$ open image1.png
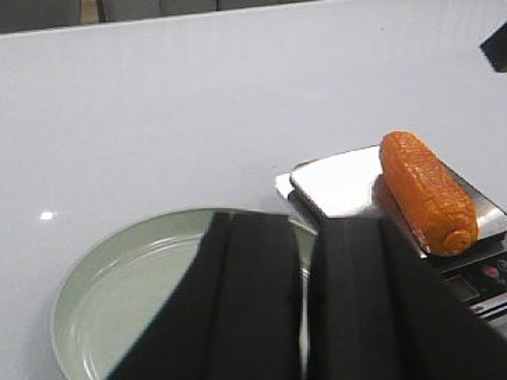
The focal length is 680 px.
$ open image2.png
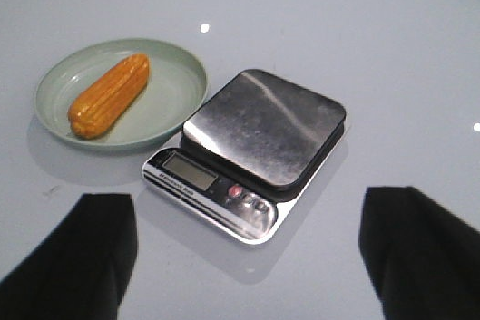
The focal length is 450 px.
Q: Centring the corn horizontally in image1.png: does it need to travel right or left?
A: Left.
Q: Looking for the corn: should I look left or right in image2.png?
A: Left.
